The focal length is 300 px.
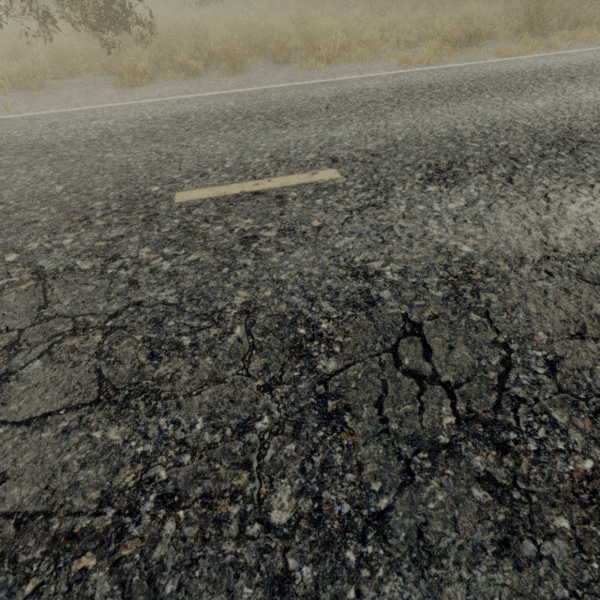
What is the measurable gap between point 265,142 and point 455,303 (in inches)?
108

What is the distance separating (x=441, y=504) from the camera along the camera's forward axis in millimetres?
1174

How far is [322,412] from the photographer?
55.6 inches

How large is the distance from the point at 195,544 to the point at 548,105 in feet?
18.1

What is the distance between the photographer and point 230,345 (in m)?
1.65

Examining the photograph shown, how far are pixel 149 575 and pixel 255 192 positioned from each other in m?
2.50

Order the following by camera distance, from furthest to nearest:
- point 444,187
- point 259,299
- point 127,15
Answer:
point 127,15
point 444,187
point 259,299

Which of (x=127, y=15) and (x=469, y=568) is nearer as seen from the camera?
(x=469, y=568)

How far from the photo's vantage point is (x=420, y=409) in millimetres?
1404

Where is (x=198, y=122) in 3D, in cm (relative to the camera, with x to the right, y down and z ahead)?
(-135, -236, 399)

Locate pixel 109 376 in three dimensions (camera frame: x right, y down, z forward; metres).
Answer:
(-0.99, 0.40, 1.56)

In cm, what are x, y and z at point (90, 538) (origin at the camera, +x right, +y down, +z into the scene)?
(-80, 91, 115)

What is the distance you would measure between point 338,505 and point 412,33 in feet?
34.4

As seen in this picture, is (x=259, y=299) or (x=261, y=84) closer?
(x=259, y=299)

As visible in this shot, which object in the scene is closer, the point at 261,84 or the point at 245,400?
the point at 245,400

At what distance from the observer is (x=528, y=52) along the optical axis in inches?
250

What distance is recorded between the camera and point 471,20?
7.54 m

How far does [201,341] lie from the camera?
5.49 feet

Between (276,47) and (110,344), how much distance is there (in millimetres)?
7746

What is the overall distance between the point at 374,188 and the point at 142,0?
27.5ft

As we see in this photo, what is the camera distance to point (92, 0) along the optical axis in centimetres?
639

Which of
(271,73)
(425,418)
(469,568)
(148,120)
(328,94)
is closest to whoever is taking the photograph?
(469,568)

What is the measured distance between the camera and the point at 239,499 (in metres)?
1.21
